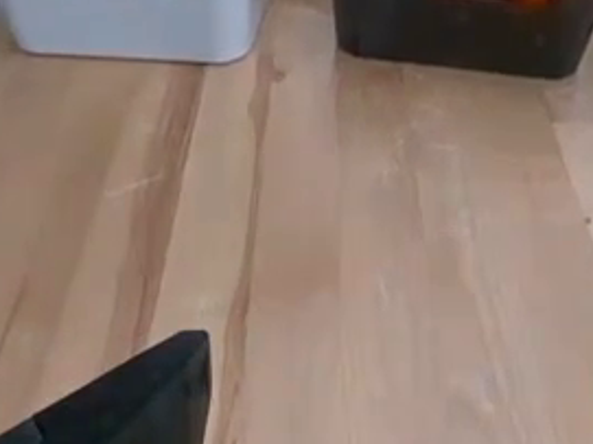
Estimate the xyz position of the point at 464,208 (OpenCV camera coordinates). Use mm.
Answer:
(98, -8, 407)

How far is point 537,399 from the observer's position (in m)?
0.317

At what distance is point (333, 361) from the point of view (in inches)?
13.23

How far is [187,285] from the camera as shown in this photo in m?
0.375

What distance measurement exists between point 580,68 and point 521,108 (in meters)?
0.070

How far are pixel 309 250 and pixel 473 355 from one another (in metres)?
0.105

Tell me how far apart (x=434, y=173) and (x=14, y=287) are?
0.245m

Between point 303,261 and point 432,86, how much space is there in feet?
0.610

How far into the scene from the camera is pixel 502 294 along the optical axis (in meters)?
0.361

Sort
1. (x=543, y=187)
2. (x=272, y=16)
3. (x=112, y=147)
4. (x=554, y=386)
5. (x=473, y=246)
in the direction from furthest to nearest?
(x=272, y=16)
(x=112, y=147)
(x=543, y=187)
(x=473, y=246)
(x=554, y=386)

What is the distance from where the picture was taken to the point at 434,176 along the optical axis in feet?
1.407

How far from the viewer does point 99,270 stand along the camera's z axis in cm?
38.5

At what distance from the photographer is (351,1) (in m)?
0.498

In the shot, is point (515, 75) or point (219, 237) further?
point (515, 75)

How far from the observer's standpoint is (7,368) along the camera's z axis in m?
0.341

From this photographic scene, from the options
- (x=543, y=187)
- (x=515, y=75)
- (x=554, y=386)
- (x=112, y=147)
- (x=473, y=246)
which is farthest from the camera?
(x=515, y=75)

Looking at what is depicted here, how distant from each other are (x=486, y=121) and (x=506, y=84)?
4.8cm

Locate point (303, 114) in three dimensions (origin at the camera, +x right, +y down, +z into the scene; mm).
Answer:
(5, -71, 477)

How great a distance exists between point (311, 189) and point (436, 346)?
0.130m

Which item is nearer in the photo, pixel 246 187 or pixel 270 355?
pixel 270 355

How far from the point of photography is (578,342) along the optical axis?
0.338 metres

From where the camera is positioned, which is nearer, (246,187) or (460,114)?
(246,187)

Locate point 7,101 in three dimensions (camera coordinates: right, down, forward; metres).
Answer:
(-0.197, -0.082, 0.499)
